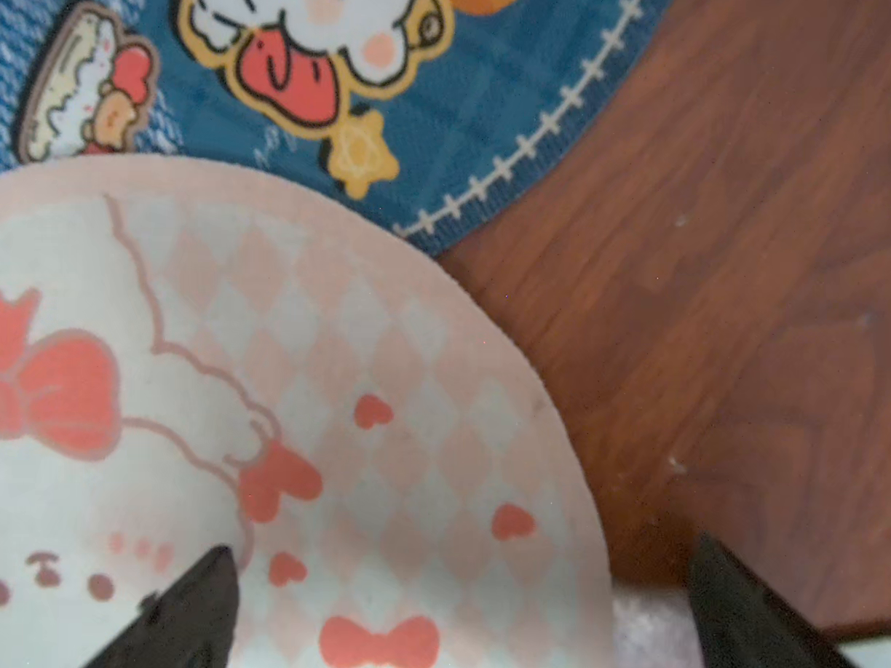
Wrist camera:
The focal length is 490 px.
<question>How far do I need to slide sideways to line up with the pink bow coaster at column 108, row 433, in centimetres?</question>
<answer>left 7.5</answer>
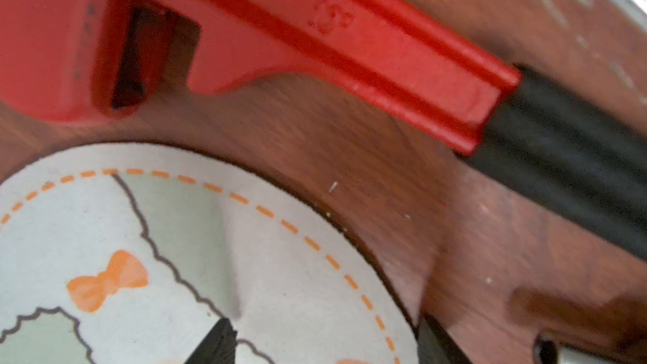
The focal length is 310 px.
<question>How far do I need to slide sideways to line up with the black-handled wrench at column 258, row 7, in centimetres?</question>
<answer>left 1.5</answer>
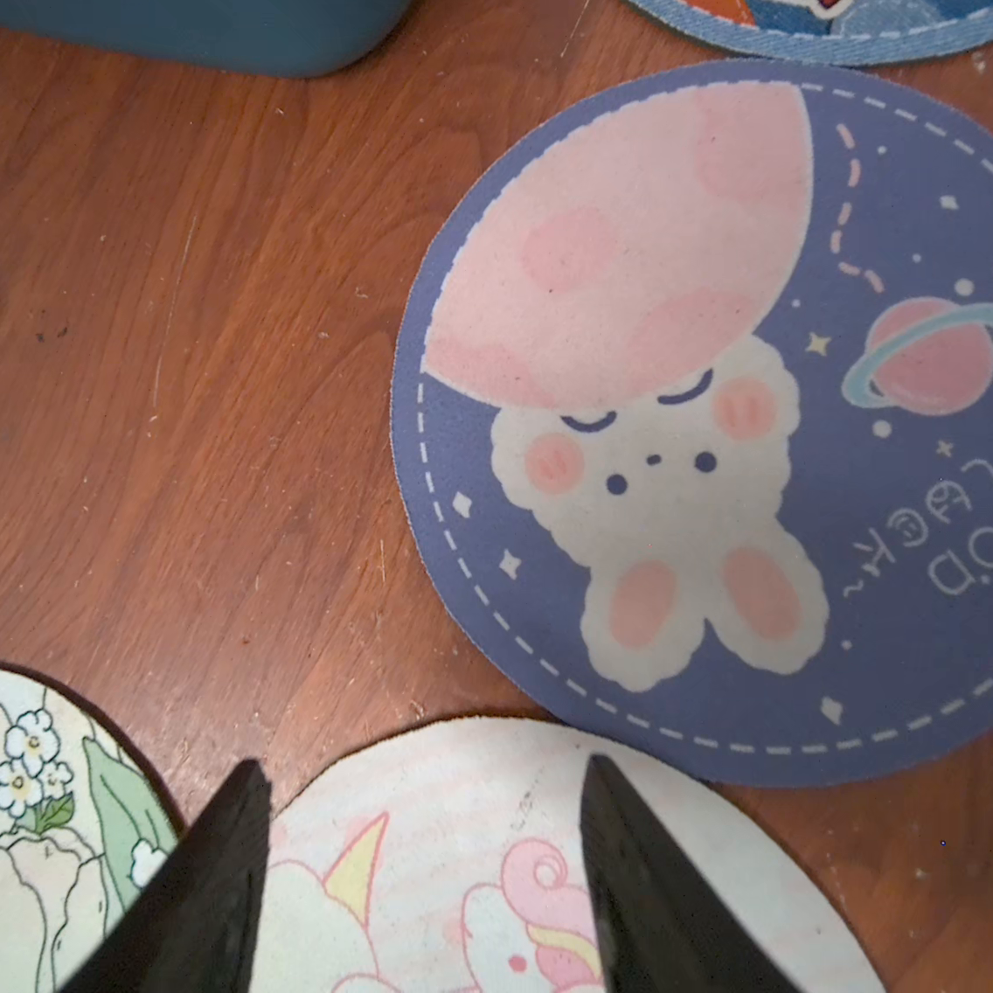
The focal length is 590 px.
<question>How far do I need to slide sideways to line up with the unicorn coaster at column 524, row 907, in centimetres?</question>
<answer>right 2.2</answer>
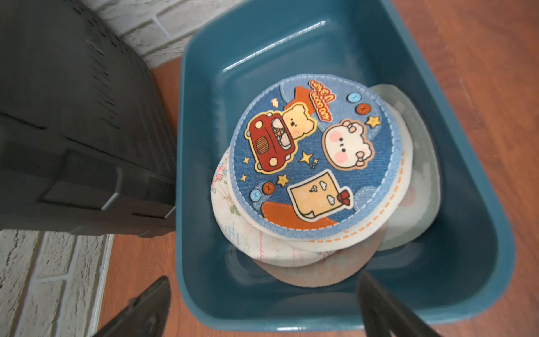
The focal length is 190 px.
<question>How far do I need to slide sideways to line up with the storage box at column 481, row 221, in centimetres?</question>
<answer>right 14.1</answer>
